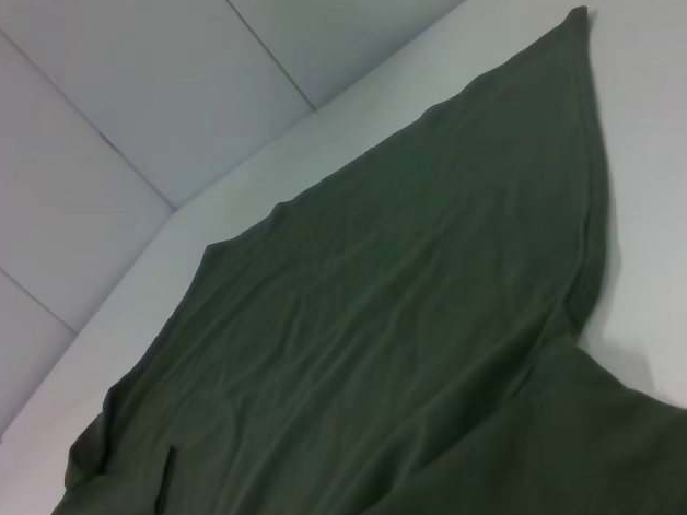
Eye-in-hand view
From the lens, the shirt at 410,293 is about 42 cm away.
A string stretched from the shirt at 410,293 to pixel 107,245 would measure 89 cm.
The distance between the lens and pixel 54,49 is 114 cm.
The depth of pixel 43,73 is 118 cm.
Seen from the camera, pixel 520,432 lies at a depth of 27 cm.
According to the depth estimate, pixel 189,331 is 67 cm from the camera.
